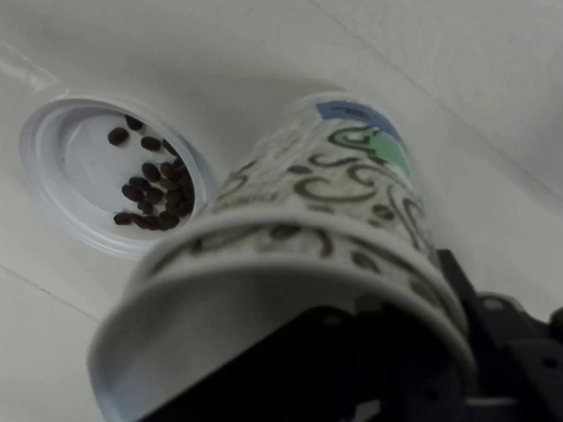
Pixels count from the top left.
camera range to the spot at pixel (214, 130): 24.9 cm.
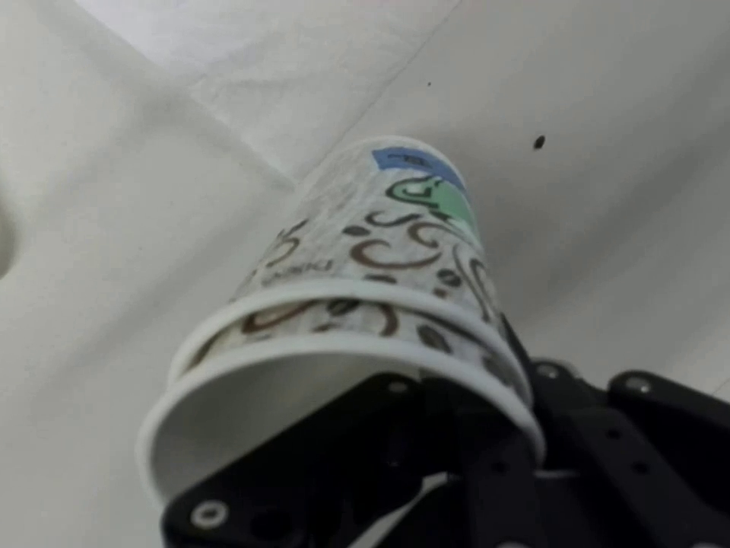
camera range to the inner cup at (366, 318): 10.5 cm.
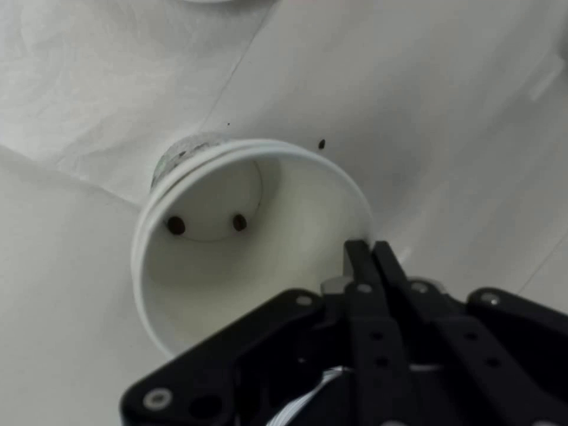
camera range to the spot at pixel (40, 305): 25.3 cm.
